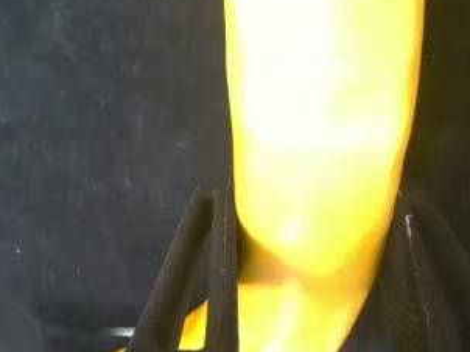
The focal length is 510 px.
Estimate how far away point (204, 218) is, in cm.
11.3
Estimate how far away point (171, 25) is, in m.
0.105
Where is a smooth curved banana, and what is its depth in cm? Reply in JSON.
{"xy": [318, 131], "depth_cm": 9.2}
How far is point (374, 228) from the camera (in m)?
0.105
